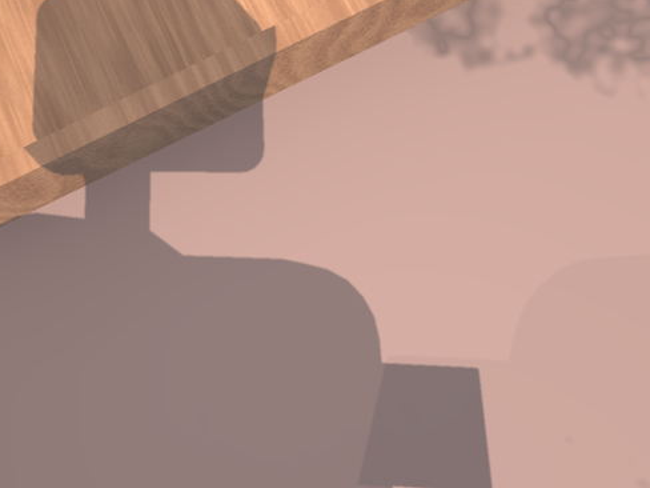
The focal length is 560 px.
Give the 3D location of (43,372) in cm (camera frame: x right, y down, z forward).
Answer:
(-6.5, 3.0, 12.8)

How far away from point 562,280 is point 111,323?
0.102 m

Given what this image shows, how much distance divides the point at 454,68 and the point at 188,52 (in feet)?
0.210

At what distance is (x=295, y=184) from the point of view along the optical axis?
0.435ft

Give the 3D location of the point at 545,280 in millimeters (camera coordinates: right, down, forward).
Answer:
(48, 8, 126)

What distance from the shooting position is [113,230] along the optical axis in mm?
133

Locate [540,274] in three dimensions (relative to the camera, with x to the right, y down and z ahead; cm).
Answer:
(4.7, 0.7, 12.7)

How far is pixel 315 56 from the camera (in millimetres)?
128

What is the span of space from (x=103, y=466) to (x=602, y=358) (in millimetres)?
111

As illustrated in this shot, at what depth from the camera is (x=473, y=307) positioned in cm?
12.6

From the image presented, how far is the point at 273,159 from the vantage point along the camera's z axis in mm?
134

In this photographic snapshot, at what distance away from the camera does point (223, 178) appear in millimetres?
134

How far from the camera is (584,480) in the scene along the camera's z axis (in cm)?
12.0

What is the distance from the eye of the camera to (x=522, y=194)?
0.130 metres

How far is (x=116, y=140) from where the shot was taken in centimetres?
12.2
